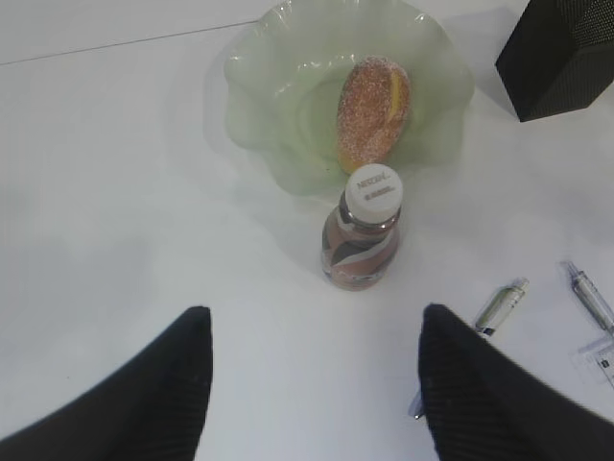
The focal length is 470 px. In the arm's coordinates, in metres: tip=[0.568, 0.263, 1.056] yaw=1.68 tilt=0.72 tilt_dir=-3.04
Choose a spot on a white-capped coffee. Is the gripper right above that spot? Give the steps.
White-capped coffee: at (364, 235)
Where the gripper would land: (308, 373)
Gap right in the picture ≈ 0.032 m
Gap up in the picture ≈ 0.076 m
Picture right, in the arm's axes = (cos(yaw), sin(yaw)) = (cos(1.68), sin(1.68)) = (-0.109, 0.994)
Picture up, in the arm's axes = (-sin(yaw), cos(yaw)) = (-0.994, -0.109)
Move = gap right × picture right + gap up × picture up = 0.032 × (-0.109, 0.994) + 0.076 × (-0.994, -0.109) = (-0.079, 0.024) m
New position = tip + move = (0.568, 0.263) + (-0.079, 0.024) = (0.489, 0.287) m
Length of the move = √((-0.079)² + 0.024²) = 0.083 m
Lined up (within 0.02 m)? 0.083 ≥ 0.02, so no
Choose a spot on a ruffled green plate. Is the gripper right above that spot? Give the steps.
Ruffled green plate: at (260, 115)
Where the gripper would land: (308, 373)
Gap right in the picture ≈ -0.047 m
Gap up in the picture ≈ 0.224 m
Picture right, in the arm's axes = (cos(yaw), sin(yaw)) = (cos(1.68), sin(1.68)) = (-0.109, 0.994)
Picture up, in the arm's axes = (-sin(yaw), cos(yaw)) = (-0.994, -0.109)
Move = gap right × picture right + gap up × picture up = -0.047 × (-0.109, 0.994) + 0.224 × (-0.994, -0.109) = (-0.218, -0.071) m
New position = tip + move = (0.568, 0.263) + (-0.218, -0.071) = (0.350, 0.192) m
Length of the move = √((-0.218)² + (-0.071)²) = 0.229 m
Lined up (within 0.02 m)? 0.229 ≥ 0.02, so no
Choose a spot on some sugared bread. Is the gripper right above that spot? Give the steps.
Sugared bread: at (369, 109)
Where the gripper would land: (308, 373)
Gap right in the picture ≈ 0.049 m
Gap up in the picture ≈ 0.208 m
Picture right, in the arm's axes = (cos(yaw), sin(yaw)) = (cos(1.68), sin(1.68)) = (-0.109, 0.994)
Picture up, in the arm's axes = (-sin(yaw), cos(yaw)) = (-0.994, -0.109)
Move = gap right × picture right + gap up × picture up = 0.049 × (-0.109, 0.994) + 0.208 × (-0.994, -0.109) = (-0.212, 0.026) m
New position = tip + move = (0.568, 0.263) + (-0.212, 0.026) = (0.356, 0.289) m
Length of the move = √((-0.212)² + 0.026²) = 0.214 m
Lined up (within 0.02 m)? 0.214 ≥ 0.02, so no
